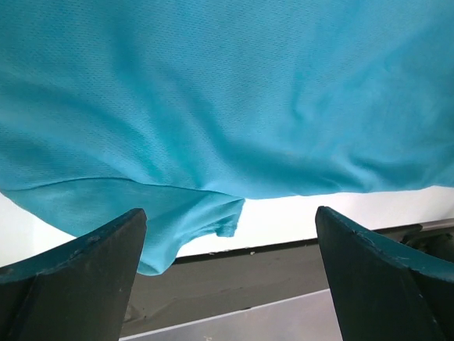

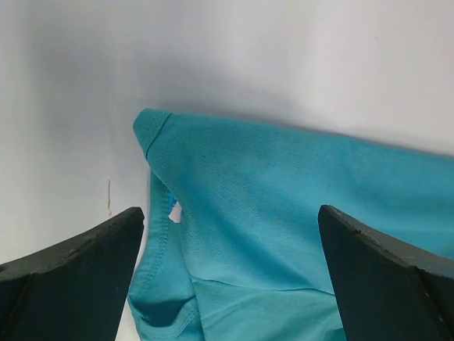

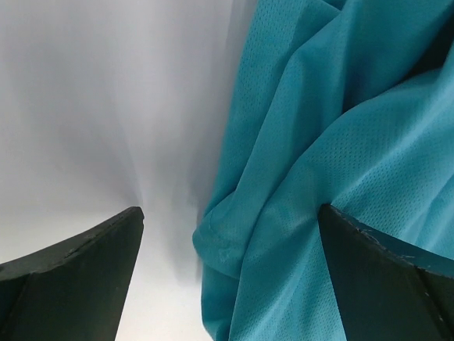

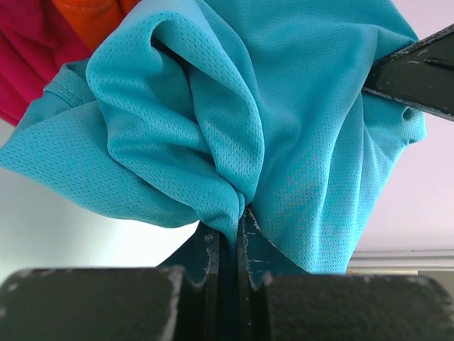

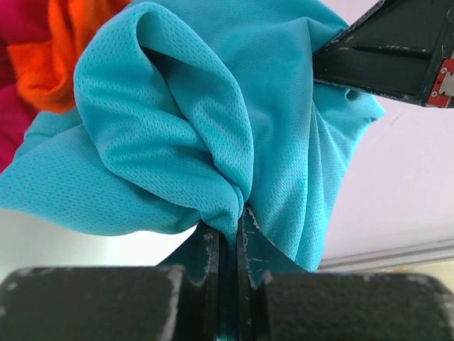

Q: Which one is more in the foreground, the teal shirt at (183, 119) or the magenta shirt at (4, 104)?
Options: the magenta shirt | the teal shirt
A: the teal shirt
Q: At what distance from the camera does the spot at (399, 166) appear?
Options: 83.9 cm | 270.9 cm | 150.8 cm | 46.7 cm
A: 46.7 cm
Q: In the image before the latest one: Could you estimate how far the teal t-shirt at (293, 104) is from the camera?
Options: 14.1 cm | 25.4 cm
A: 14.1 cm
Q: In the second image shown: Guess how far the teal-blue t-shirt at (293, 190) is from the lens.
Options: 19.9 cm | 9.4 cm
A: 19.9 cm
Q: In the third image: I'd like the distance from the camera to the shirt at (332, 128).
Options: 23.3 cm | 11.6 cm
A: 11.6 cm
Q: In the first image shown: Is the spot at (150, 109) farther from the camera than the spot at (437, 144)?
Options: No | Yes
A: No
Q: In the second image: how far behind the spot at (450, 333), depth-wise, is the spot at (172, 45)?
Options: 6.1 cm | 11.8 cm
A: 11.8 cm
